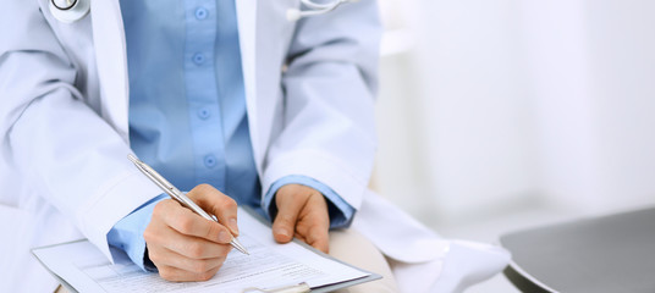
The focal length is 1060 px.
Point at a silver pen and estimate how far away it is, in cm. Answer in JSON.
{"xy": [179, 195], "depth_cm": 89.1}
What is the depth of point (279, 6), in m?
1.119
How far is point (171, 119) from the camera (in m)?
1.093
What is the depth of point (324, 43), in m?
1.205
